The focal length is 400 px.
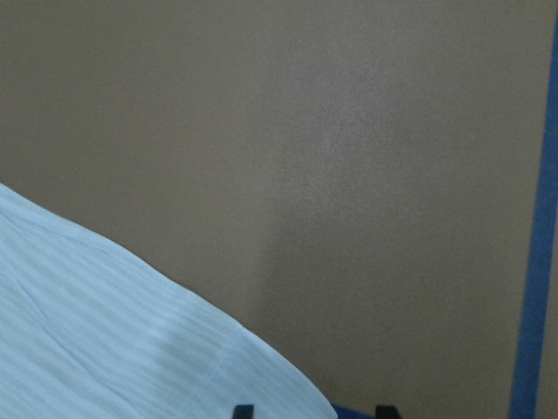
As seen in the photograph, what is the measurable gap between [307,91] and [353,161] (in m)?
0.043

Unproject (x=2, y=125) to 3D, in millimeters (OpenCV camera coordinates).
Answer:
(-136, -41, 197)

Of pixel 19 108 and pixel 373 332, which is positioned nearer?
pixel 373 332

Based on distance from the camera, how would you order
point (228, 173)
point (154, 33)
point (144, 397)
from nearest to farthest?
1. point (144, 397)
2. point (228, 173)
3. point (154, 33)

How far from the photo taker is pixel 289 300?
0.564 feet

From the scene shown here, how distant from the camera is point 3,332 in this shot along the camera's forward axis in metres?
0.167

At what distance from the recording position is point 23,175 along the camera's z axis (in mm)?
189

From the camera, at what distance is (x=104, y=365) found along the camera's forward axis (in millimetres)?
163

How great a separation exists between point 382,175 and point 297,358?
0.089 meters

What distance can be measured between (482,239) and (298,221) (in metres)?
0.082

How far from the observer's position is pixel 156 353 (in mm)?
165

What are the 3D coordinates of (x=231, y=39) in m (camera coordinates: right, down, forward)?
(-0.025, -0.088, 0.210)

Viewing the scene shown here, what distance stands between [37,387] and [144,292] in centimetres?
5.4

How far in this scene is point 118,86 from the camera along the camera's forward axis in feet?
0.665

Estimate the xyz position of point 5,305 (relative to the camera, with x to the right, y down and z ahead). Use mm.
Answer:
(-116, 41, 170)

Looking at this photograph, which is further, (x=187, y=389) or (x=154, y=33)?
(x=154, y=33)

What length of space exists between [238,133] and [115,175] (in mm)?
61

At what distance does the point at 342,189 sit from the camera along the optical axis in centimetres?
18.6

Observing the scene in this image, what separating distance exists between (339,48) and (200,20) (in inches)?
2.95

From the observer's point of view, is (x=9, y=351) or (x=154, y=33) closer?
(x=9, y=351)

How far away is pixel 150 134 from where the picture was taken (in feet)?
0.640

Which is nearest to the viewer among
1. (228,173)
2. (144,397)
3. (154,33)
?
(144,397)

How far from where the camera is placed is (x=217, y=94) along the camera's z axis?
201 millimetres
